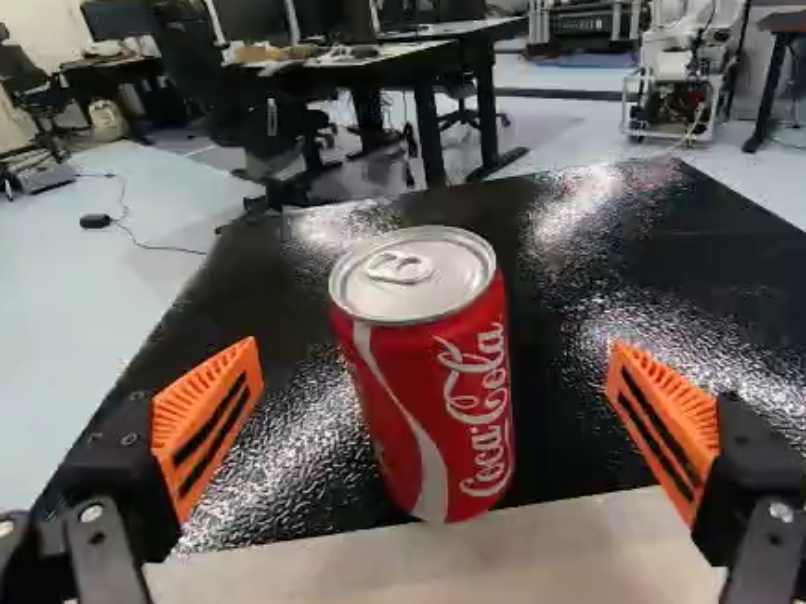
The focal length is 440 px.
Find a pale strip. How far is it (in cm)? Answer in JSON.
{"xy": [433, 595], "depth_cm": 15.3}
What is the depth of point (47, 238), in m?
2.644
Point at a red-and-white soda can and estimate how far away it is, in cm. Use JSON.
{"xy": [433, 396], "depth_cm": 13.9}
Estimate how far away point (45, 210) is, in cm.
310.8
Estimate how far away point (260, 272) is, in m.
0.370
